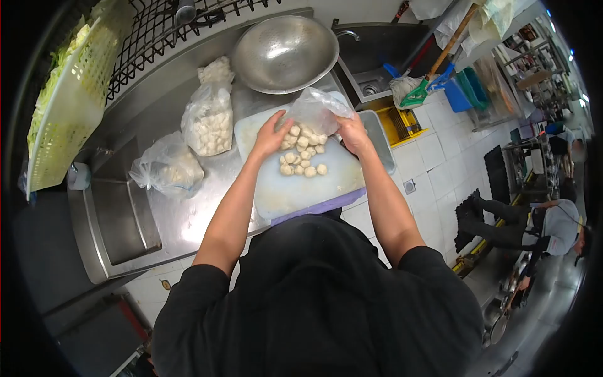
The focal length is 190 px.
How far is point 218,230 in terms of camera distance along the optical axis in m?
0.361

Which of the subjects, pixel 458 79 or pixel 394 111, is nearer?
pixel 394 111

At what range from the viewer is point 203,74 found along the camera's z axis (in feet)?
1.885

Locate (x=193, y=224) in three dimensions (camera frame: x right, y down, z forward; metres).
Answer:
(-0.400, 0.152, 0.605)

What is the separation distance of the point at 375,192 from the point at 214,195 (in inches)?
20.13

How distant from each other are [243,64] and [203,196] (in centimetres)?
47.7

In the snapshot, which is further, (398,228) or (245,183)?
(245,183)

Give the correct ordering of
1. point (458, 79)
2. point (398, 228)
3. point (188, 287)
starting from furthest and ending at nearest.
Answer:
1. point (458, 79)
2. point (398, 228)
3. point (188, 287)

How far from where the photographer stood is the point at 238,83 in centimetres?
61.8

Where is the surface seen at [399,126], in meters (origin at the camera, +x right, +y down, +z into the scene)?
(0.639, -0.374, 1.151)

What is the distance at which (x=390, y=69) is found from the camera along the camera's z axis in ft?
3.575

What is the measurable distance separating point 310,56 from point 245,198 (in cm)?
54.8

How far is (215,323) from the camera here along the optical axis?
0.534 ft

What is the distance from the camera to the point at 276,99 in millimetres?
686

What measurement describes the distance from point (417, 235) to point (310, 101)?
1.305 ft

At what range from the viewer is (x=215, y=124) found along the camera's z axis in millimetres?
522

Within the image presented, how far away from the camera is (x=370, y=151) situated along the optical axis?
0.450 m

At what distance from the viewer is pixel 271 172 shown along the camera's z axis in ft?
1.947

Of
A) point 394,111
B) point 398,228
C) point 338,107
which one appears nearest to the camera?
point 398,228

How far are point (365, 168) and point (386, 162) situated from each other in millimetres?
695

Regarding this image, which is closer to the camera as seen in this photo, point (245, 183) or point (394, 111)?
point (245, 183)

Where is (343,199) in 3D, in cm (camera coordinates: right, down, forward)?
(12.3, 5.7, 60.4)

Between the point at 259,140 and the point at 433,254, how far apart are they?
0.478 metres
